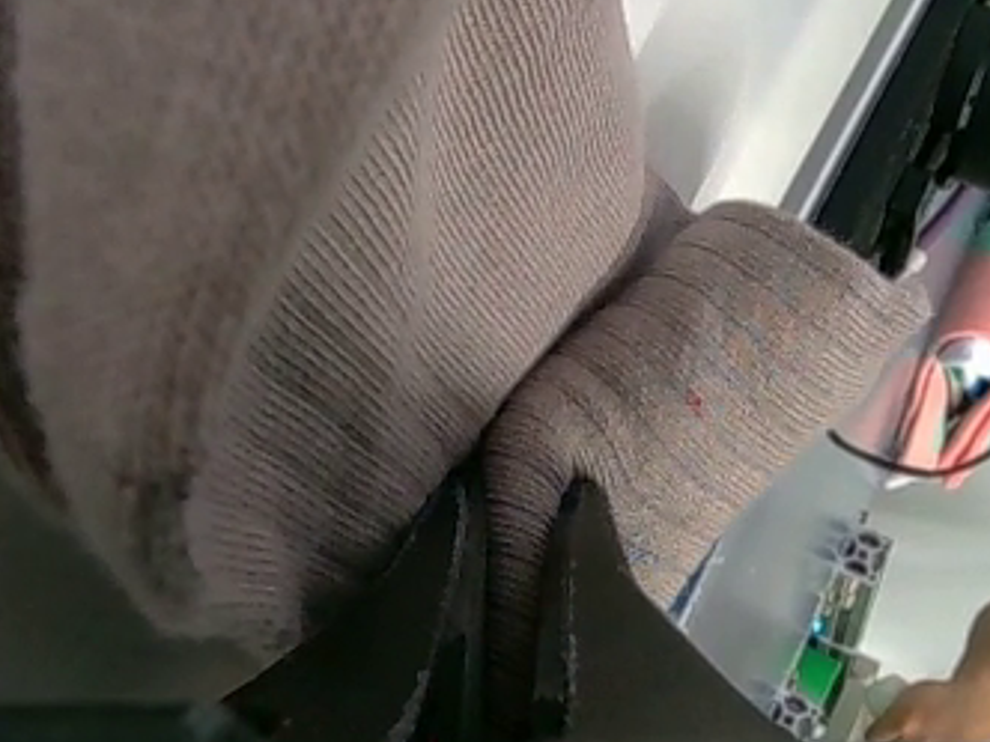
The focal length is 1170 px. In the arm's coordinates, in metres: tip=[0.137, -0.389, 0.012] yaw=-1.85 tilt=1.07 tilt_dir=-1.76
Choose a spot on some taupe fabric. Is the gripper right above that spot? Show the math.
Taupe fabric: at (246, 73)
Going straight down, the gripper lands at: (499, 489)
Error right in the image ≈ -0.031 m
Error up in the image ≈ 0.080 m
Image right, in the arm's axes = (cos(yaw), sin(yaw)) = (cos(-1.85), sin(-1.85)) = (-0.276, -0.961)
Image up, in the arm's axes = (-sin(yaw), cos(yaw)) = (0.961, -0.276)
Move = error right * image right + error up * image up = -0.031 * (-0.276, -0.961) + 0.080 * (0.961, -0.276) = (0.085, 0.008) m
New position = tip + move = (0.137, -0.389) + (0.085, 0.008) = (0.222, -0.381) m
Length of the move = sqrt(0.085^2 + 0.008^2) = 0.085 m
Lined up (within 0.02 m)? 0.085 >= 0.02, so no
